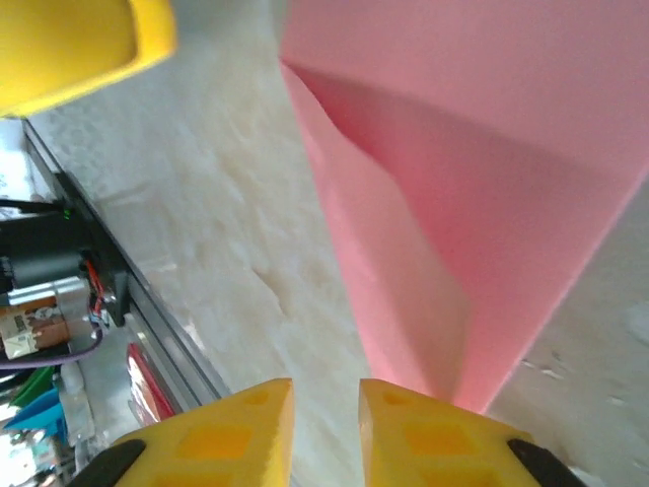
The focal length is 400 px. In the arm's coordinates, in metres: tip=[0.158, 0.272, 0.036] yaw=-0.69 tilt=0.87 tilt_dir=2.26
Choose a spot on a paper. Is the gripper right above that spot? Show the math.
Paper: at (477, 172)
Where the gripper would land: (405, 353)
Offset right in the picture ~ 0.016 m
Offset up in the picture ~ 0.052 m
Picture right, in the arm's axes = (cos(yaw), sin(yaw)) = (cos(-0.69), sin(-0.69)) = (0.771, -0.637)
Picture up, in the arm's axes = (-sin(yaw), cos(yaw)) = (0.637, 0.771)
Move = offset right * picture right + offset up * picture up = 0.016 * (0.771, -0.637) + 0.052 * (0.637, 0.771) = (0.045, 0.030) m
Target = tip + move = (0.158, 0.272) + (0.045, 0.030) = (0.203, 0.302) m
Distance to move = sqrt(0.045**2 + 0.030**2) = 0.054 m
Lined up (within 0.02 m)? 0.054 >= 0.02, so no
